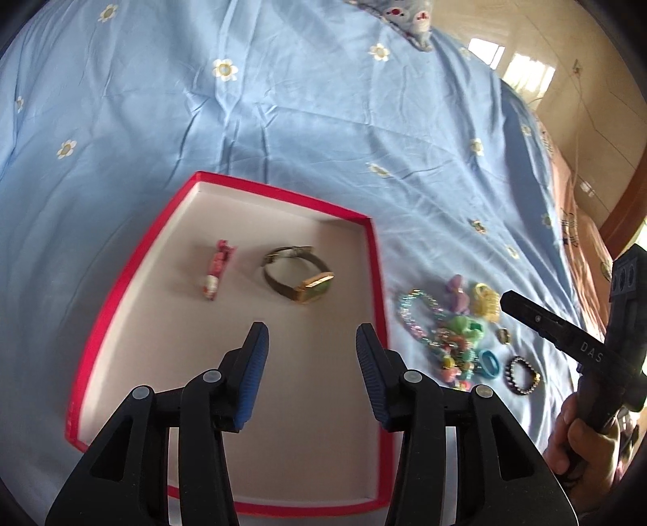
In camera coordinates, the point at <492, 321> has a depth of 25 cm.
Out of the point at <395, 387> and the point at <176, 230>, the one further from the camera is the point at <176, 230>.
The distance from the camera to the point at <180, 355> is 15 cm.
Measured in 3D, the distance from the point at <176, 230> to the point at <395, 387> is 23 cm.
